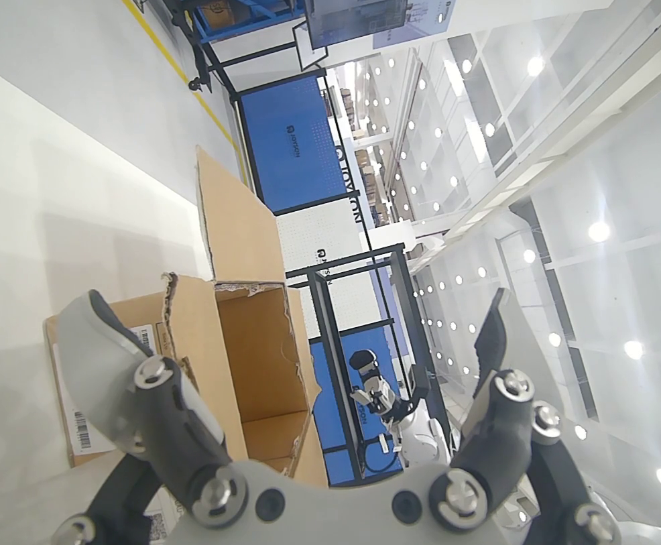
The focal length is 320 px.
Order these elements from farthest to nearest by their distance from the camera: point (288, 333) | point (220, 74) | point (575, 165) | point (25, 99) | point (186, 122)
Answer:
point (575, 165) → point (220, 74) → point (186, 122) → point (288, 333) → point (25, 99)

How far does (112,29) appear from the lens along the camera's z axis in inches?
64.80

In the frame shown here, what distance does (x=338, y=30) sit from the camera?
265.6 centimetres

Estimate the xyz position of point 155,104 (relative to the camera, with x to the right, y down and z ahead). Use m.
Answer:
(-1.070, -1.027, 1.957)

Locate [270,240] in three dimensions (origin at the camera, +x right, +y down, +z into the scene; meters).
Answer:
(-0.092, -0.049, 0.496)

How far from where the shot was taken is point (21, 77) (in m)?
1.032

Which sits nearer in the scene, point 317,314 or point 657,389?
point 317,314

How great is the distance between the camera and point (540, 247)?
17.814 ft

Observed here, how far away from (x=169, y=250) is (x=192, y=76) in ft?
9.372

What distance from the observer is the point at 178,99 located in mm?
2315

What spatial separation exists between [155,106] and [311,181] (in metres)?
1.878

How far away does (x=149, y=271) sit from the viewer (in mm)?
452

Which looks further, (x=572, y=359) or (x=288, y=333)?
(x=572, y=359)

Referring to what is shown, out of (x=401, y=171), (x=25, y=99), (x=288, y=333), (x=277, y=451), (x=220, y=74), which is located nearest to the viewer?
(x=25, y=99)

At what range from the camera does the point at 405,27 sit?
11.075 ft

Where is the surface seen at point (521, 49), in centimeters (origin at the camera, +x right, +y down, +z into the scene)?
(283.3, -331.7, 455.8)

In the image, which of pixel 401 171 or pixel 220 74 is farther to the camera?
pixel 401 171

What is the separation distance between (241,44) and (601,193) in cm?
497.9

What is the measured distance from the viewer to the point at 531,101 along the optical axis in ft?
15.822

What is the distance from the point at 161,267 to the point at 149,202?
0.103 m

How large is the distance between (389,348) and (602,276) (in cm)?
353.8

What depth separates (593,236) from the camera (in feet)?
14.625

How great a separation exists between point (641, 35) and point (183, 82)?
521.7 cm
